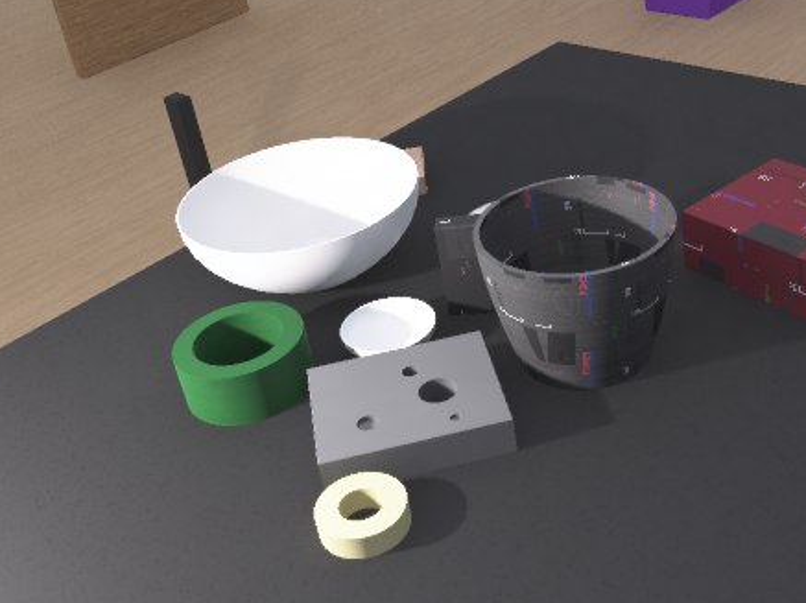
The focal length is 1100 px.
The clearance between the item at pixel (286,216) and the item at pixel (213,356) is 2.3cm.
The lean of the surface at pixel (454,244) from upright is 0°.
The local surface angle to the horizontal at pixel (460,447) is 90°.
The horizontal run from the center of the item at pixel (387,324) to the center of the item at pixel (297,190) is 17.2cm.
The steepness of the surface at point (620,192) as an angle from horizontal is 85°.
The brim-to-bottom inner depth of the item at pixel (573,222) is 11.8cm.
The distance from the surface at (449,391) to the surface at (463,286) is 13.3cm.
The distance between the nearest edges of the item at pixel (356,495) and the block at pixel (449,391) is 0.6cm.
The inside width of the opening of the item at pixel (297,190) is 22.7cm.
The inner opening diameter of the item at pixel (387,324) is 7.8cm.
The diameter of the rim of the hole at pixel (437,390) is 3.0cm.
